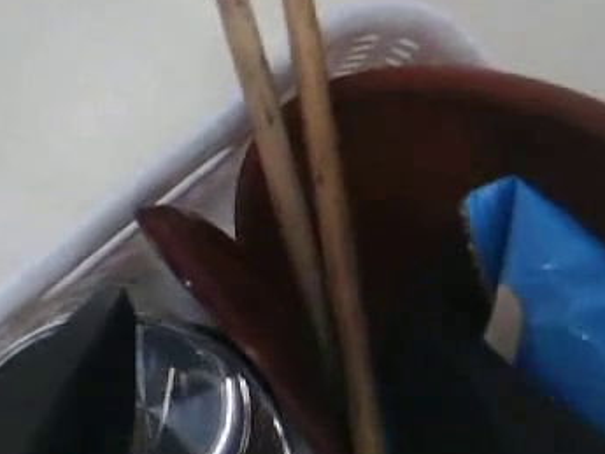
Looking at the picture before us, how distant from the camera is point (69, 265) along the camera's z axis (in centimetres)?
24.0

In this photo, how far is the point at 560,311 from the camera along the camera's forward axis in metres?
0.124

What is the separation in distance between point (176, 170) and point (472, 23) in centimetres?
9.6

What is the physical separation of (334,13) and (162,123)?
59 mm

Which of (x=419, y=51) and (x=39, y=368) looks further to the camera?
(x=419, y=51)

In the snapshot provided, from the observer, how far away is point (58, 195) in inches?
9.51

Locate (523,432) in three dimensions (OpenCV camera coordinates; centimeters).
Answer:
(2.0, 1.9, 8.5)

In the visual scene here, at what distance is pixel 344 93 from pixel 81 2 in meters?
0.119

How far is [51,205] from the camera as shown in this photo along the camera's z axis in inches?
9.50

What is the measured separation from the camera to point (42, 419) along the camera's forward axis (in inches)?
3.21

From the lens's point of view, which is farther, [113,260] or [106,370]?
[113,260]

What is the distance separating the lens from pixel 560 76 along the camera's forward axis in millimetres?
255

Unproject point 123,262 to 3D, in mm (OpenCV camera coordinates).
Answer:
(-50, 10, 242)

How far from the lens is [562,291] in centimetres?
12.5

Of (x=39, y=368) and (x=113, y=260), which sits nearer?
(x=39, y=368)

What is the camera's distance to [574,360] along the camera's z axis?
0.123m

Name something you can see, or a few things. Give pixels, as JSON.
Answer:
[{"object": "reddish-brown spoon", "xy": [227, 277]}, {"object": "brown plate", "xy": [525, 153]}, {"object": "chopsticks", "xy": [246, 49]}]

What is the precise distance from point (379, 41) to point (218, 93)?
0.163ft
